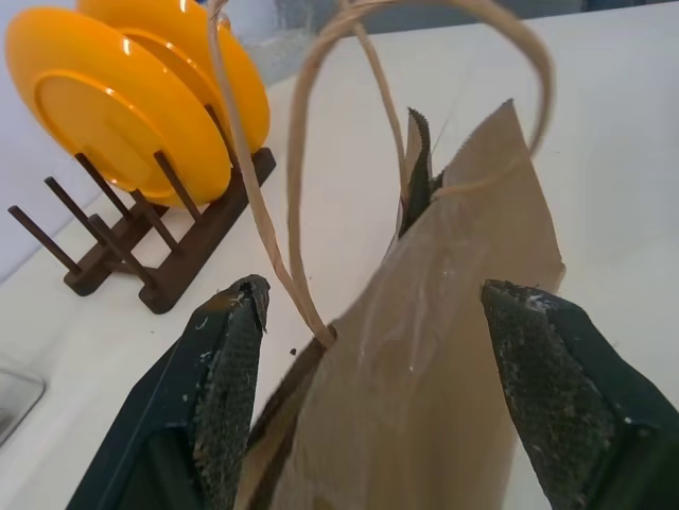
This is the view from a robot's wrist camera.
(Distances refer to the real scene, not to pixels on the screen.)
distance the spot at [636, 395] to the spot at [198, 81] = 36.8 centimeters
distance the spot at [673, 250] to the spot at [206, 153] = 32.8 centimeters
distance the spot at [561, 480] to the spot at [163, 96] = 30.9 centimeters
